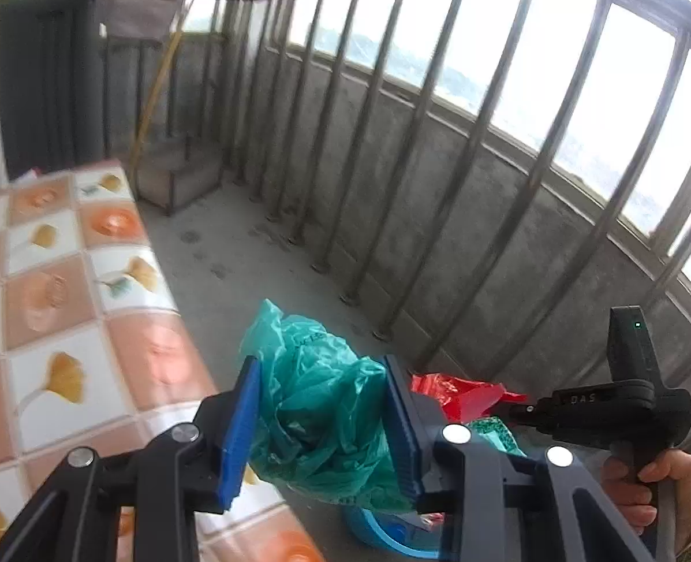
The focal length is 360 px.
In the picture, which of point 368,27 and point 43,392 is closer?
point 43,392

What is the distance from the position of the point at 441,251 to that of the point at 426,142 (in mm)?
280

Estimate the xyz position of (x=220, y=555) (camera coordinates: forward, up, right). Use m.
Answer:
(0.152, -0.162, -0.069)

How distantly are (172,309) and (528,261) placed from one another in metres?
0.734

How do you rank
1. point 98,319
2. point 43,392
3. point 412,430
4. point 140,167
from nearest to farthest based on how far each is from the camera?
point 412,430
point 43,392
point 98,319
point 140,167

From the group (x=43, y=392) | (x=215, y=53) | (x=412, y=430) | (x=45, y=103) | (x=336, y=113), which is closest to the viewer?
(x=412, y=430)

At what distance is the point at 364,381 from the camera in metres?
0.107

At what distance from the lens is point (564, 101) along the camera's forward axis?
477 millimetres

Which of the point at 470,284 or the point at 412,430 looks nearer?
the point at 412,430

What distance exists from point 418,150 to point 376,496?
31.45 inches

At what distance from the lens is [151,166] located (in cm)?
109.9

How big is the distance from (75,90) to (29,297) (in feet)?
2.393

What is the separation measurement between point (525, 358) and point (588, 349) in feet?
0.584

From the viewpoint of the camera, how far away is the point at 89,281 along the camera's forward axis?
269 mm

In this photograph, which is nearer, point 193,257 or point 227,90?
point 193,257

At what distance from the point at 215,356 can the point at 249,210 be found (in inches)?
26.19

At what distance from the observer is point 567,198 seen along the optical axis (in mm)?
627

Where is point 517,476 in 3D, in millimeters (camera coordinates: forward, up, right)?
(67, -45, 41)

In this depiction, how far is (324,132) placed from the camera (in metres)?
0.980

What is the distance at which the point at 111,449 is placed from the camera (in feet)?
0.577

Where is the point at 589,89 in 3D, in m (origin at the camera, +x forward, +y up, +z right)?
(0.447, 0.332, 0.438)

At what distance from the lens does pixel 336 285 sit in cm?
109.8

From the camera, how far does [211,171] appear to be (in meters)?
1.275
